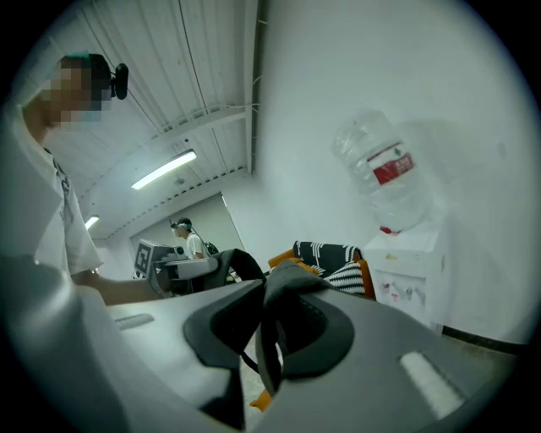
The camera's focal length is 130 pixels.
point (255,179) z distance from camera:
3421 millimeters
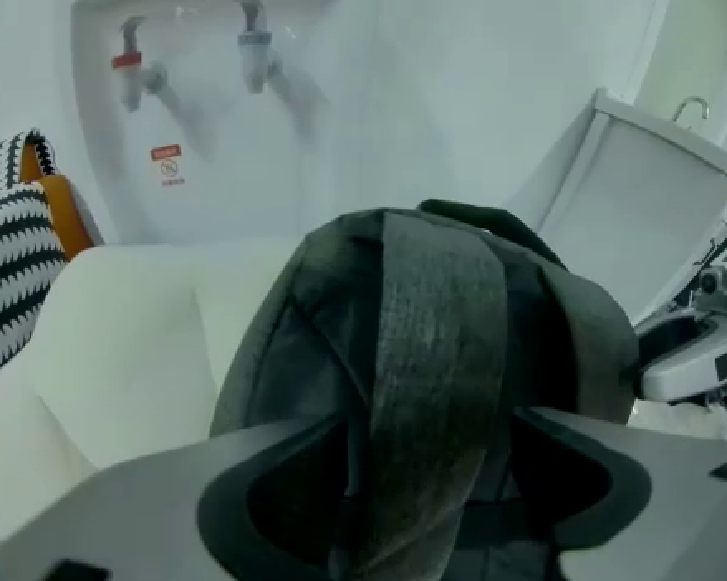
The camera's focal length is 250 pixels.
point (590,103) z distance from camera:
435 millimeters
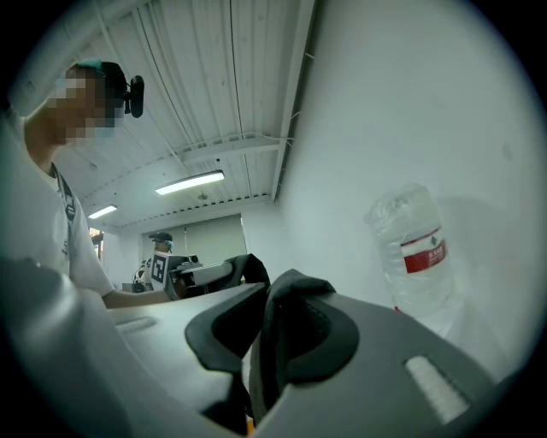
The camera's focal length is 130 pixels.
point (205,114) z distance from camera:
1193 millimeters
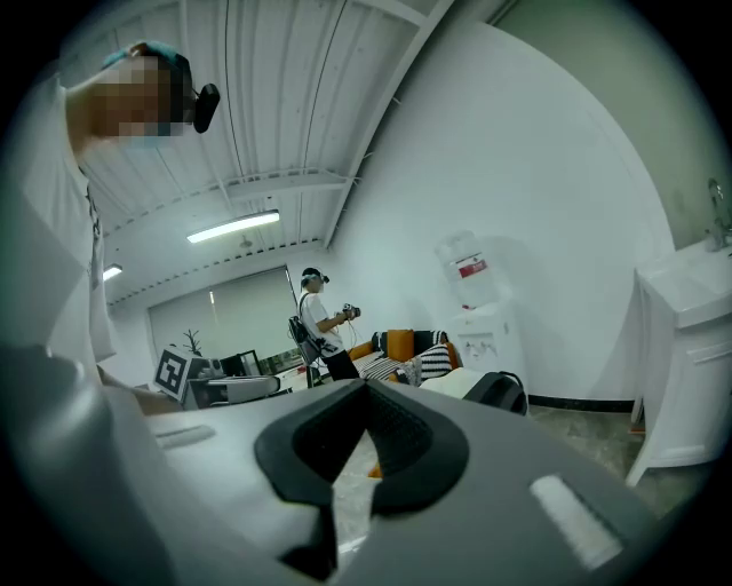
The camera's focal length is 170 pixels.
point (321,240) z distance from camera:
3831 millimeters
